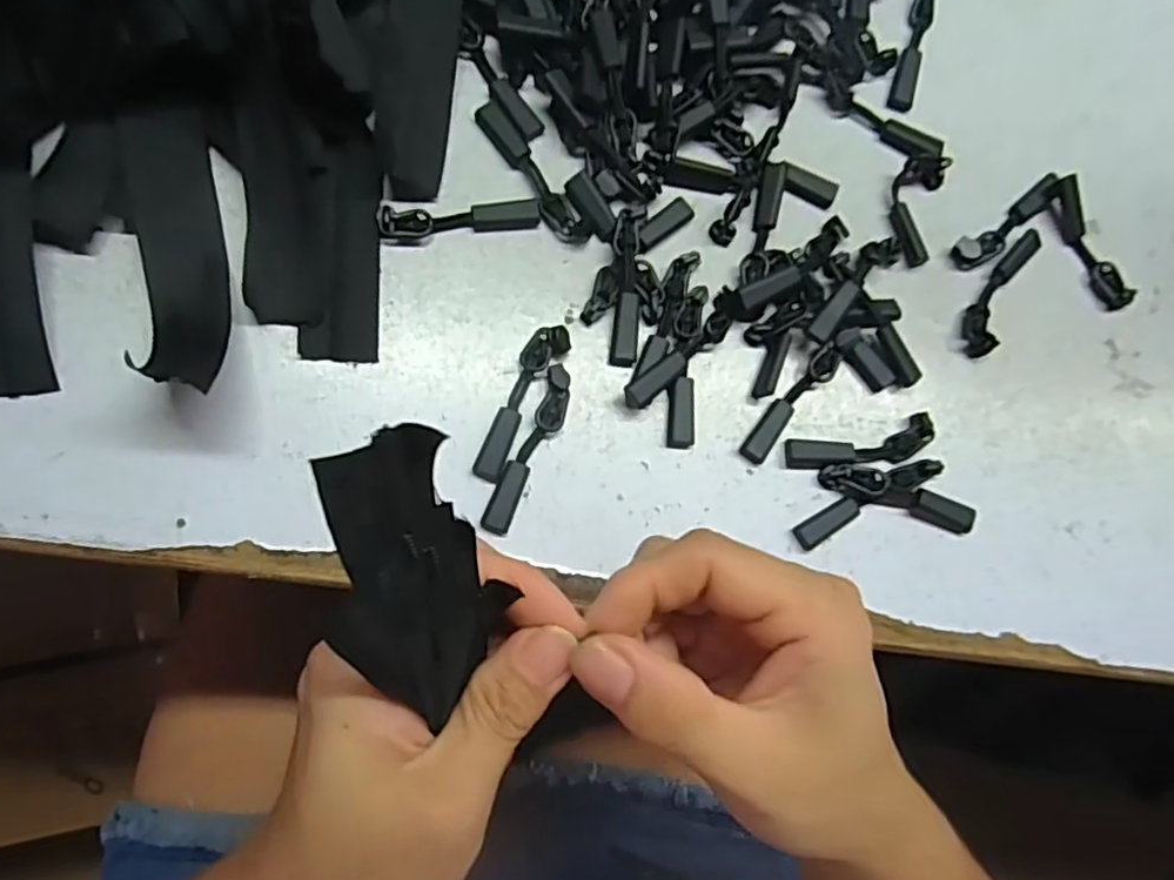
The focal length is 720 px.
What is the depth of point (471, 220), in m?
0.247
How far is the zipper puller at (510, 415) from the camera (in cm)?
24.4
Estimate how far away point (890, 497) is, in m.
0.249
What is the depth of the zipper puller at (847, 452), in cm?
25.5
